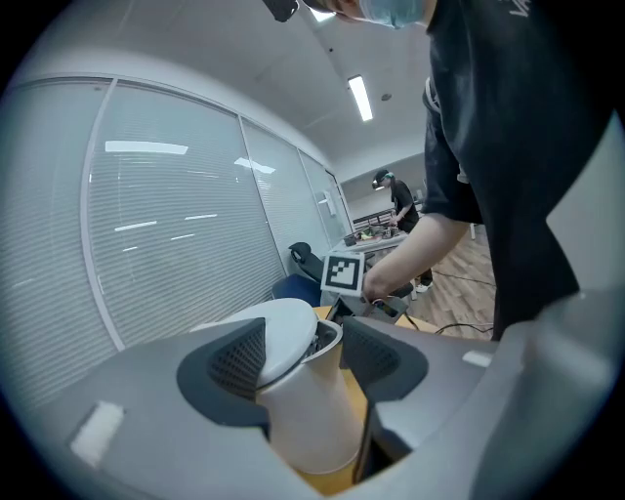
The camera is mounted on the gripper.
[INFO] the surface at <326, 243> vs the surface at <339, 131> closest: the surface at <326, 243>
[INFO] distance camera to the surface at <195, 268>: 0.62 m
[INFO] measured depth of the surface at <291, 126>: 2.05 m
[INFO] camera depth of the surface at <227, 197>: 0.86 m
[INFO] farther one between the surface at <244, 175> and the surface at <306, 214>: the surface at <306, 214>
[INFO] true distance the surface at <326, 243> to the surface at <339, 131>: 3.25 m
